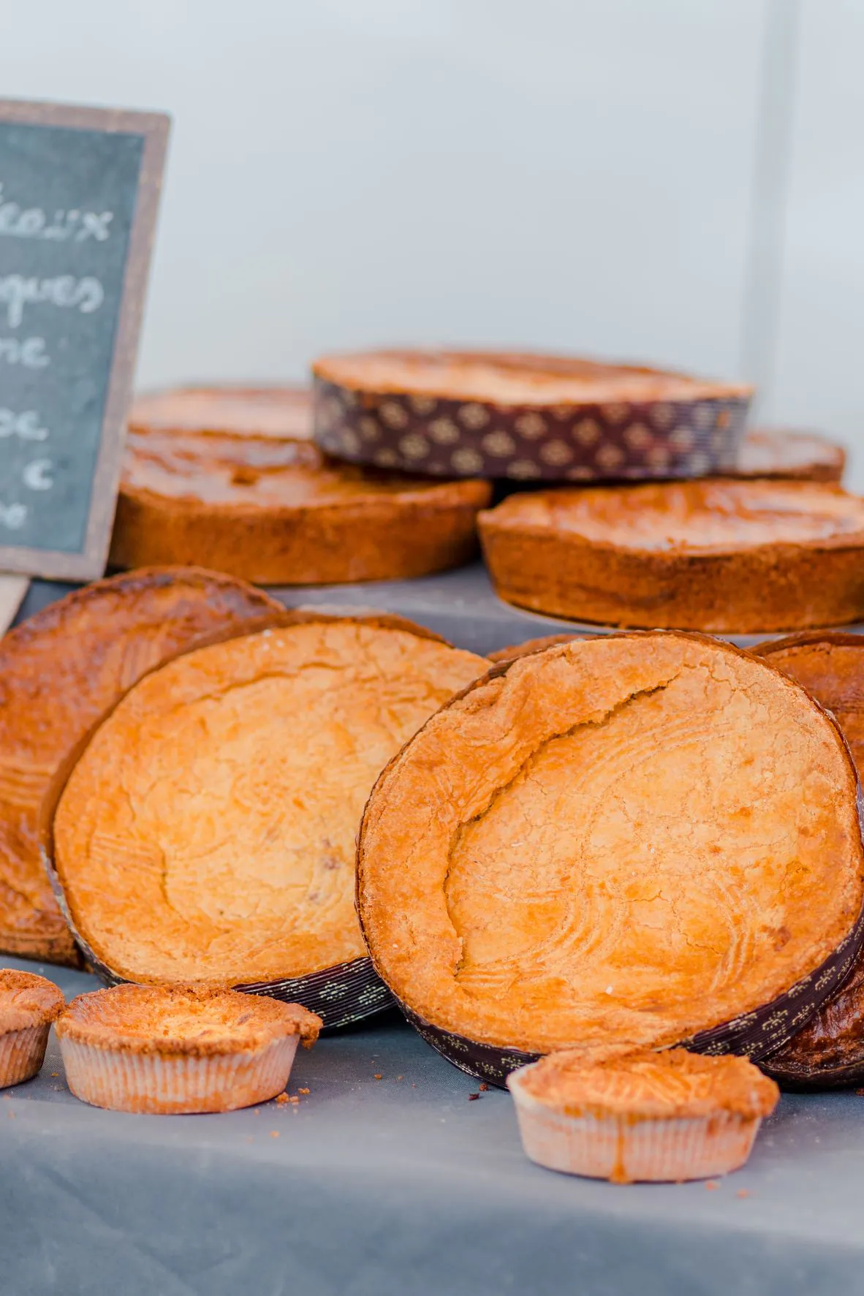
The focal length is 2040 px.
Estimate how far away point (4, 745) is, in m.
0.92
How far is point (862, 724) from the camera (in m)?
0.80
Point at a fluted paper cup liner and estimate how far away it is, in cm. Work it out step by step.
Location: (632, 1142)
Edge pixels: (521, 1131), (749, 1153)
Span in pixels = sqrt((749 - 521)^2 + (1153 - 1131)^2) = 229 px
Real span ≈ 7.4 cm
Distance from the camera = focal length * real span / span in pixels = 2040 * 7.4 / 229 = 65.9 cm
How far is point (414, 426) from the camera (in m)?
1.00
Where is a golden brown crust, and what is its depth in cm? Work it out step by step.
Location: (511, 377)
Edge pixels: (312, 365), (751, 389)
Span in pixels = sqrt((751 - 312)^2 + (389 - 365)^2) = 440 px
Real span ≈ 23.2 cm
Distance from the camera = focal length * real span / span in pixels = 2040 * 23.2 / 440 = 107.6 cm
